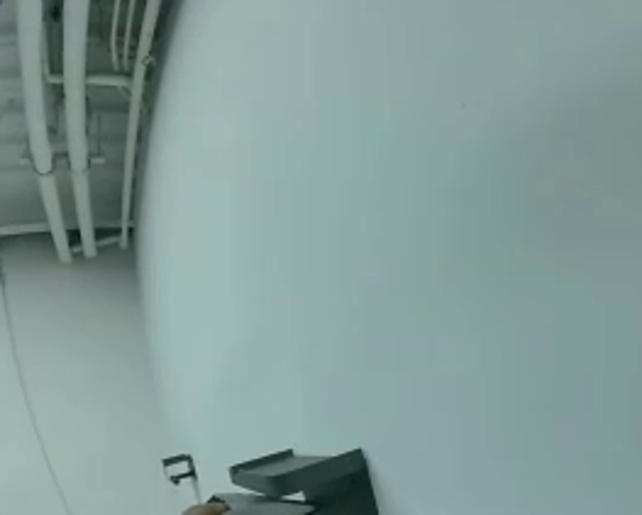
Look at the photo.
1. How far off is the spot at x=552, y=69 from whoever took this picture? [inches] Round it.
7 inches
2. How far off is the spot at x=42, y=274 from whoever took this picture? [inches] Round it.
90 inches
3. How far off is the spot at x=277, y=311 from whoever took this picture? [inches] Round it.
18 inches
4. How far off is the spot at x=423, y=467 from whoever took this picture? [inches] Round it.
10 inches
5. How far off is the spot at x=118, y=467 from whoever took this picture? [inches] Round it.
73 inches
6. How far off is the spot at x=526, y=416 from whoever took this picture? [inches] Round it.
7 inches
